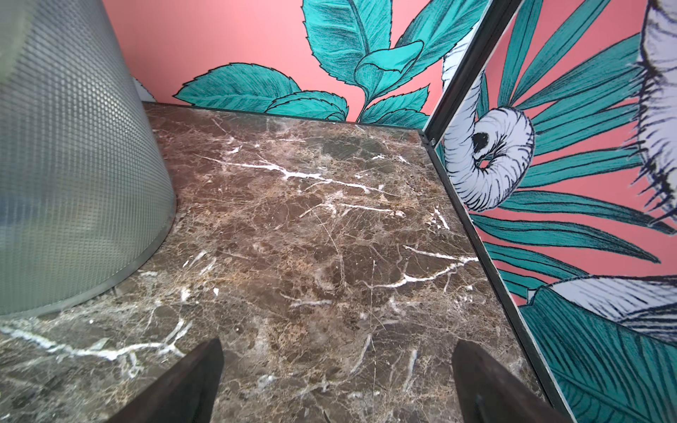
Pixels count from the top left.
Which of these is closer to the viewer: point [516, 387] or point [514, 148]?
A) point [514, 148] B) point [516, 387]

B

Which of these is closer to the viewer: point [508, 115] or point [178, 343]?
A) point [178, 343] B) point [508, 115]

A

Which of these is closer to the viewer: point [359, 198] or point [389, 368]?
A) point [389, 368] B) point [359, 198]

A

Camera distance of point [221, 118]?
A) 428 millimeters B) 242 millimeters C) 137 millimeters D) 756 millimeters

A

